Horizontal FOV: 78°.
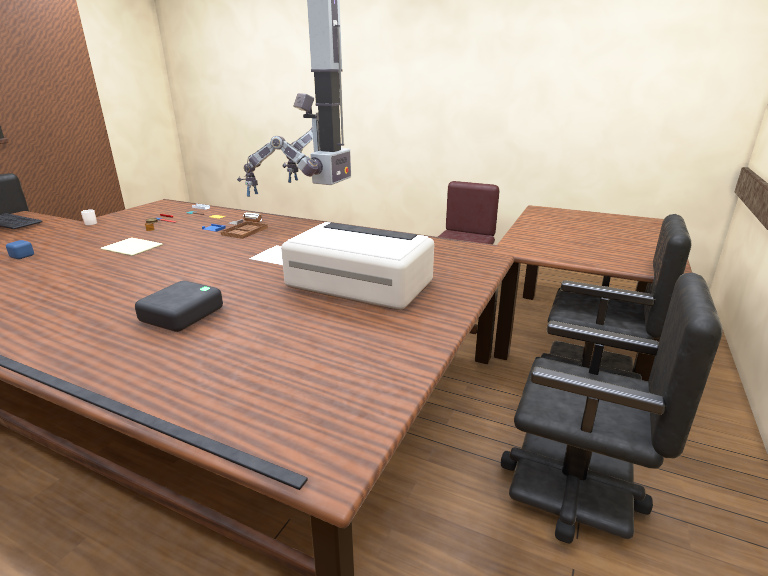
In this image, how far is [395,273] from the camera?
2007mm

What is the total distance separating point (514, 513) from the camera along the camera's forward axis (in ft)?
6.579

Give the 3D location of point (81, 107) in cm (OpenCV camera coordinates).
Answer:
(-272.8, -162.8, 424.2)

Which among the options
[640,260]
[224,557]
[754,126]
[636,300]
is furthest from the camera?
[754,126]

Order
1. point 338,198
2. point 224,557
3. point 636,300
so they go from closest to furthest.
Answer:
point 224,557
point 636,300
point 338,198

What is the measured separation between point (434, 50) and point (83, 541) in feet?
14.127

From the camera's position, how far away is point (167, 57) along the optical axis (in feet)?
18.384

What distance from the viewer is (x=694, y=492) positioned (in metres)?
2.102

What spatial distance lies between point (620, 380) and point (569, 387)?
0.486 metres

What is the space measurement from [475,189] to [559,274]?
4.076 feet

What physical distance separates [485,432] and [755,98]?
126.38 inches

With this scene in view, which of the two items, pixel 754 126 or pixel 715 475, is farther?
pixel 754 126

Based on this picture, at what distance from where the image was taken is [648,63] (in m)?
3.632

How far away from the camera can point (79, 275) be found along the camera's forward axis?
8.127 ft

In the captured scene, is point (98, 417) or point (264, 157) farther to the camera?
point (264, 157)

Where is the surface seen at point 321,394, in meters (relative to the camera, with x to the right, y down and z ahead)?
(-0.205, 0.350, 1.545)

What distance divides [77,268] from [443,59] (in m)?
3.414

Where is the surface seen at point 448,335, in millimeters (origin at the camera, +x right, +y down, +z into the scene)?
(259, 191, 1891)

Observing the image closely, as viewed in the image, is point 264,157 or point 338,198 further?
point 338,198

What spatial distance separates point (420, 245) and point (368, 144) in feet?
9.915

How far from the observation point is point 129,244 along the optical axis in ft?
9.491

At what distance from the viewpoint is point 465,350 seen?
3191mm

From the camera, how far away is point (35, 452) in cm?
234.2
